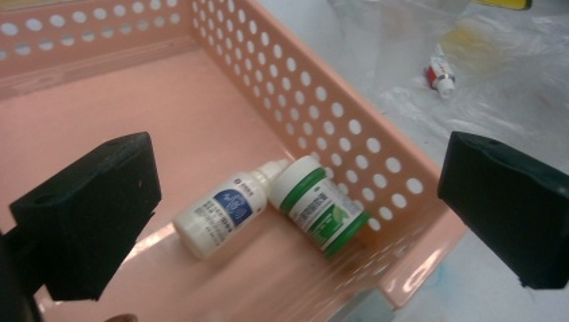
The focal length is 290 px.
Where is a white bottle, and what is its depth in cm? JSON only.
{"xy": [212, 219], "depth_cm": 16.5}
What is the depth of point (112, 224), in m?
0.066
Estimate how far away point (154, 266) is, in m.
0.171
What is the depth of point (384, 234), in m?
0.181
